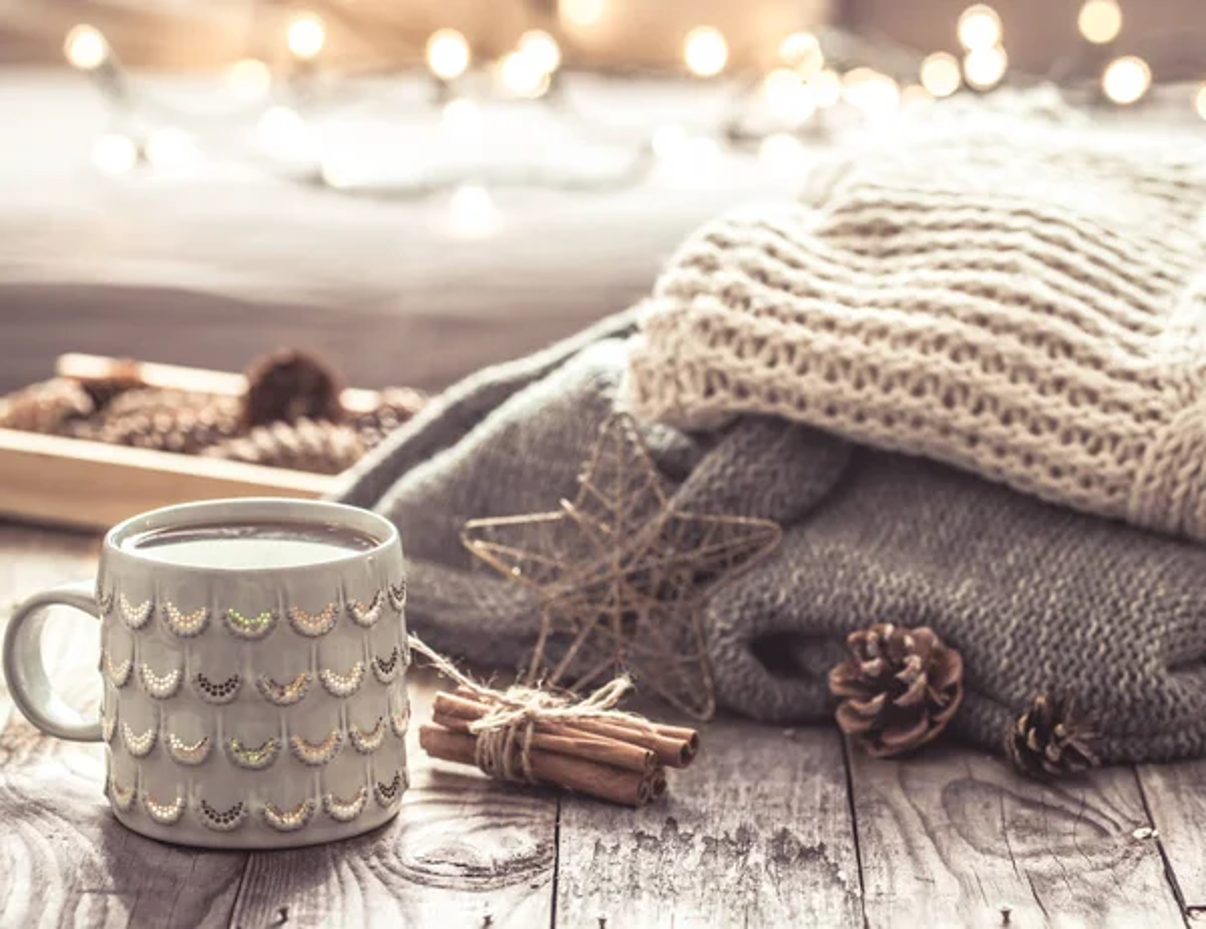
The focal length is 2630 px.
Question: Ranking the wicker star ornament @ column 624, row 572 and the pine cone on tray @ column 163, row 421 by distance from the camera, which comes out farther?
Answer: The pine cone on tray.

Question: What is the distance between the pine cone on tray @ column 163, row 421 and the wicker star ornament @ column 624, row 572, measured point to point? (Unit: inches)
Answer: 13.0 inches.

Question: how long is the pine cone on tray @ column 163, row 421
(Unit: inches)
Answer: 2.8 inches.

